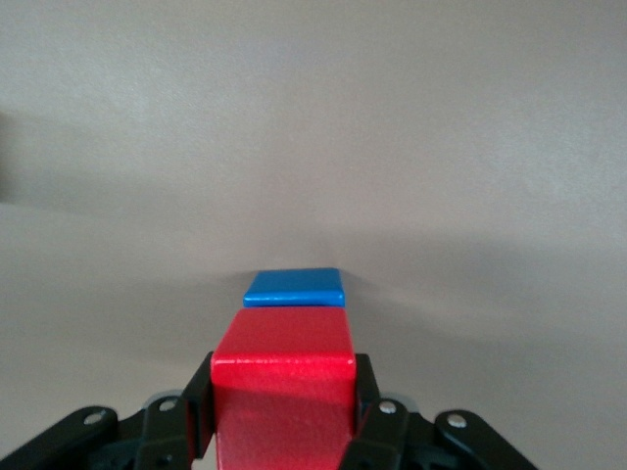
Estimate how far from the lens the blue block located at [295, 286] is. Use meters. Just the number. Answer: 0.193
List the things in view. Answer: A red block, a blue block, a black gripper with metal screws, and a pale grey surface.
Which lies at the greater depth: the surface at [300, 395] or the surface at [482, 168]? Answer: surface at [482, 168]
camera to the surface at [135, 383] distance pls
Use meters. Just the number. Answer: 0.239
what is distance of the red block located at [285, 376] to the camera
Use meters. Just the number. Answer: 0.134
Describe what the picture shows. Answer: A black robotic gripper holds a red block, with a blue block just beyond it against a plain, pale grey surface.
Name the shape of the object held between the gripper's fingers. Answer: A rectangular block
